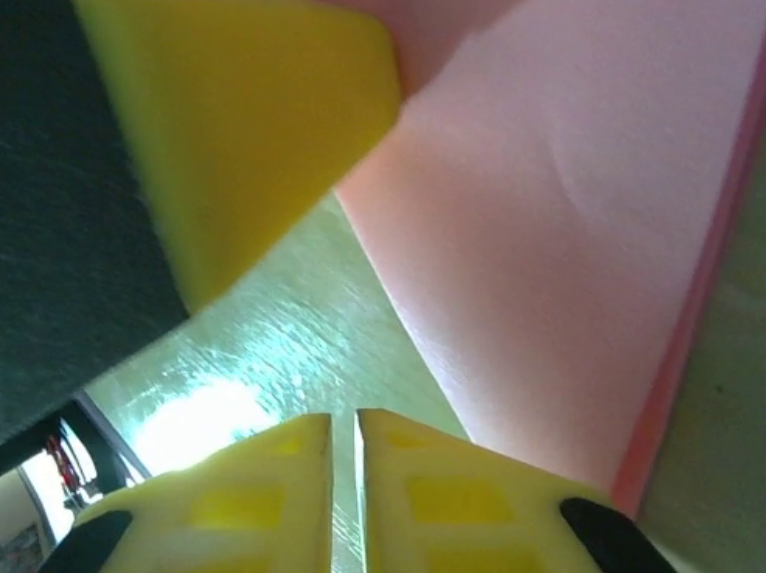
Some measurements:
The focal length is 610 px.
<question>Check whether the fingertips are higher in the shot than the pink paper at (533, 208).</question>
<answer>no</answer>
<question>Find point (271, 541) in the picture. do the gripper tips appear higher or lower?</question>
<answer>higher</answer>
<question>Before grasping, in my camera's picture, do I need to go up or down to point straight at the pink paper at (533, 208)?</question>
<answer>up</answer>
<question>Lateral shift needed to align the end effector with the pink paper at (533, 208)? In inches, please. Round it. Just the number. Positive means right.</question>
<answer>1</answer>
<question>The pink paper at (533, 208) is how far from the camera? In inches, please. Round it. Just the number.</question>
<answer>3</answer>
